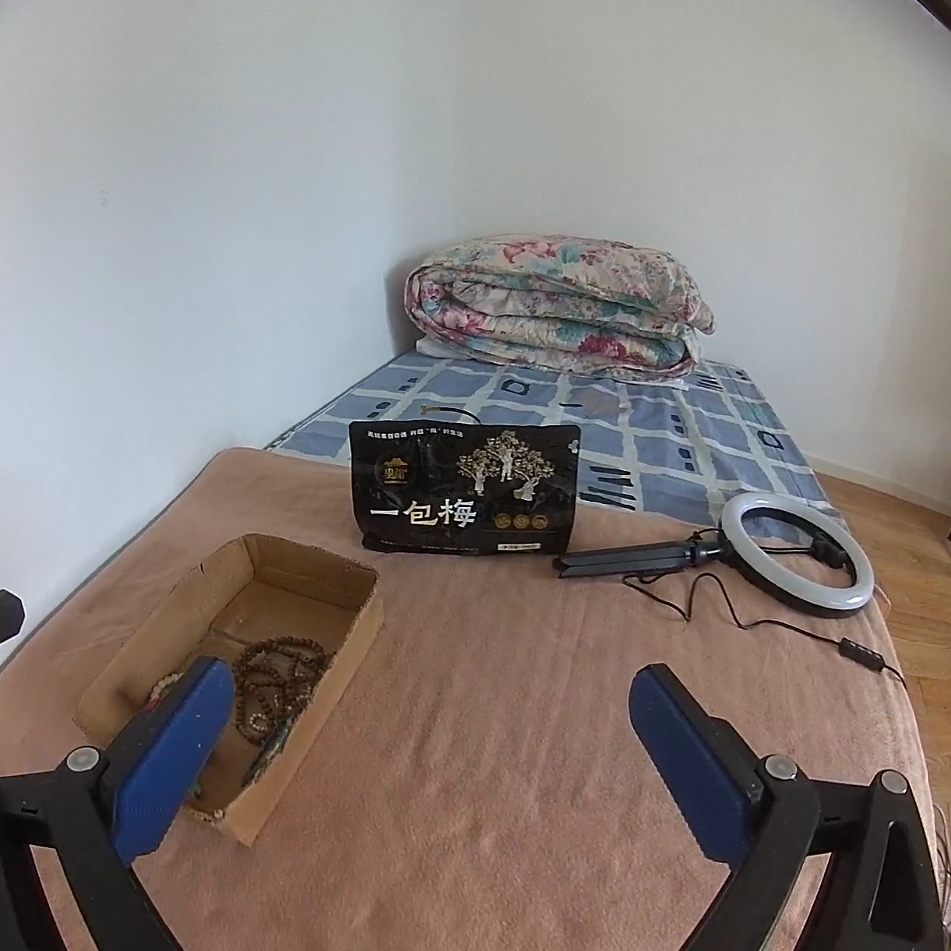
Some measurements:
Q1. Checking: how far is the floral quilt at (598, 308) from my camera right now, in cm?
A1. ~98 cm

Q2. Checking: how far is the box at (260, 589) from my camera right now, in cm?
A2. ~48 cm

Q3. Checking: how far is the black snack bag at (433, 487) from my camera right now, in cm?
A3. ~50 cm

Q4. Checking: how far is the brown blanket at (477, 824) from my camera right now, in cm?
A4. ~29 cm

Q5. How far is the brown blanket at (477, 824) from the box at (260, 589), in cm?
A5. ~32 cm

